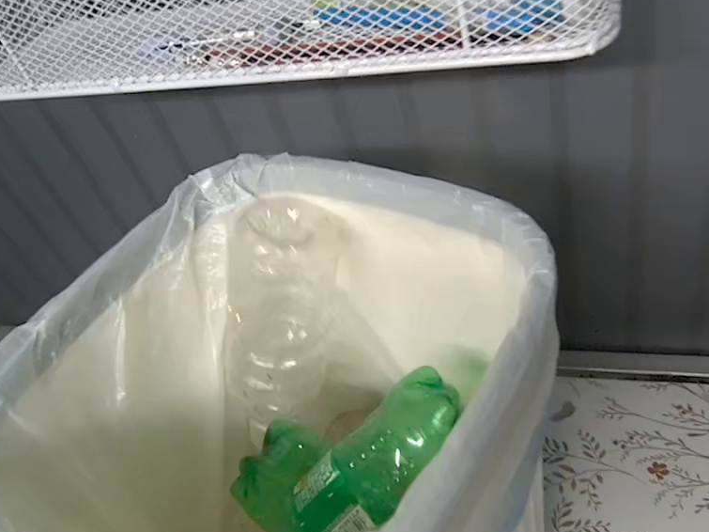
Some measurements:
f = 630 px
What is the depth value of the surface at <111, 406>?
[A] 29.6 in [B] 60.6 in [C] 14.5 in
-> C
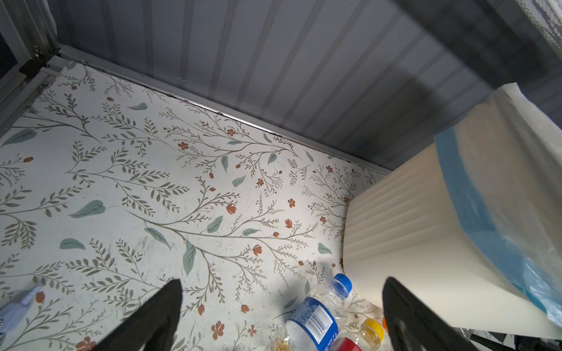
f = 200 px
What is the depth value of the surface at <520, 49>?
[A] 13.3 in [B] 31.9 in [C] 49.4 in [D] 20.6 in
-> A
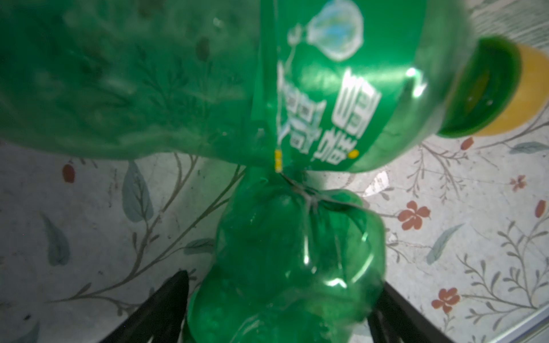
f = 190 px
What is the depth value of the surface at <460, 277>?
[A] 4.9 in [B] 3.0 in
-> A
